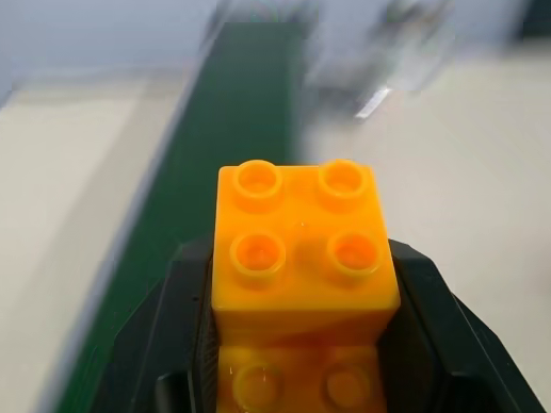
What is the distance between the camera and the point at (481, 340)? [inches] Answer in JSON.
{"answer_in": 2.5}

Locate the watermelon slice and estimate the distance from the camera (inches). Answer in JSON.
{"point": null, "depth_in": null}

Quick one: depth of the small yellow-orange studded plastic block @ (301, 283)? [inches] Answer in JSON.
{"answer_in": 2.7}

